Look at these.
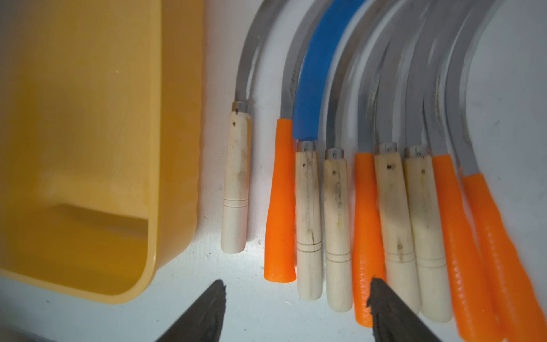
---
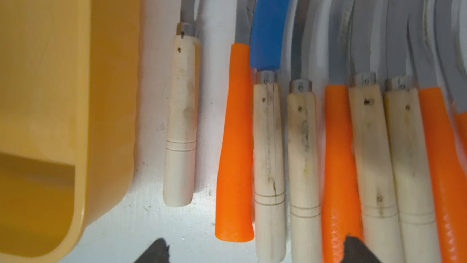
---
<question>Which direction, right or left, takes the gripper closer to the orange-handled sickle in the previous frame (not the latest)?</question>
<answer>right</answer>
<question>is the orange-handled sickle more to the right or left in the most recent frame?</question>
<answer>right</answer>
